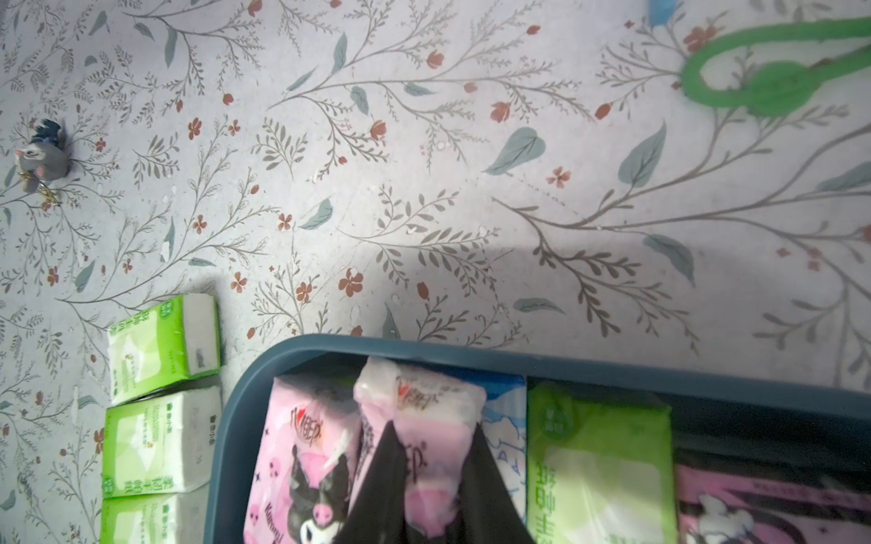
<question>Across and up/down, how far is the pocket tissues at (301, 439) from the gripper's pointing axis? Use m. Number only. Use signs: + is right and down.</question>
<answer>(-0.051, 0.022)</answer>
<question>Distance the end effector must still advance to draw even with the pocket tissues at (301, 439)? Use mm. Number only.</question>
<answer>15</answer>
